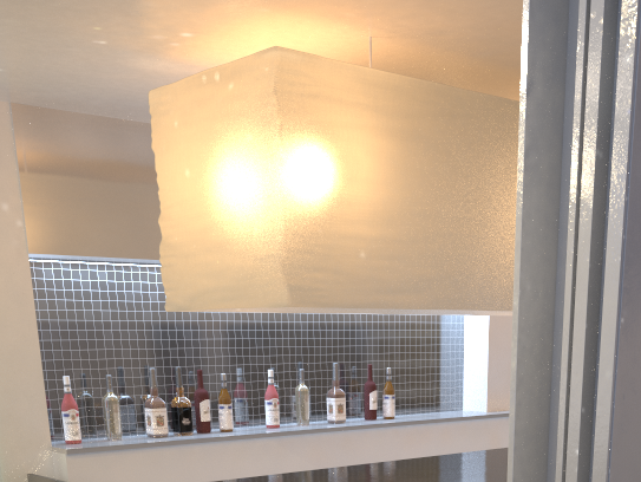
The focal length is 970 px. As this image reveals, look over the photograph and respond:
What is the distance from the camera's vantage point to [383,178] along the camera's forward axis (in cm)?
210

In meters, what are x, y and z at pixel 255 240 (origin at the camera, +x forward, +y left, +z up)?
(2.00, 0.12, 0.00)

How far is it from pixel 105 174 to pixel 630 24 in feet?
6.31

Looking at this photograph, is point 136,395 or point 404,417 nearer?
point 136,395

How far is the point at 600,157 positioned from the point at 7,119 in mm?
1885

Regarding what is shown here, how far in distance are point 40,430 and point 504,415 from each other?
1736mm

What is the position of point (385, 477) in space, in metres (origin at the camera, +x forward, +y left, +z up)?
(2.36, -0.15, -0.53)

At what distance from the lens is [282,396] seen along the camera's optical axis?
332 centimetres

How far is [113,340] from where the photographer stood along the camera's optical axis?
9.75ft

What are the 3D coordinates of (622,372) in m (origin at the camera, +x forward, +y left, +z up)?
(1.14, -0.34, -0.13)

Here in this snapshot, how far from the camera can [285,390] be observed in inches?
131

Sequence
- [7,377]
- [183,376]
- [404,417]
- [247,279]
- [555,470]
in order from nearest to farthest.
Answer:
[555,470] → [247,279] → [7,377] → [183,376] → [404,417]

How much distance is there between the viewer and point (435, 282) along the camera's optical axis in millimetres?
2177

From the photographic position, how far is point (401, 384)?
144 inches

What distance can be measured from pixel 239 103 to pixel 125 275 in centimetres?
111

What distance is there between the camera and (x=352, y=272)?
204 cm

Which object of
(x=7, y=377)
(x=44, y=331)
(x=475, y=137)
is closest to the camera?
(x=475, y=137)

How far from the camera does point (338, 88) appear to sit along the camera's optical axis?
2.05m

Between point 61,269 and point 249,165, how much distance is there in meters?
1.07

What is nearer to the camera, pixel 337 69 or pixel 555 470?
pixel 555 470

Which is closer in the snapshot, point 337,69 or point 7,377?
point 337,69

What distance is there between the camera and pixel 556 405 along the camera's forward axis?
128cm

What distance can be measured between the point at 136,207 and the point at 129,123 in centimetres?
20
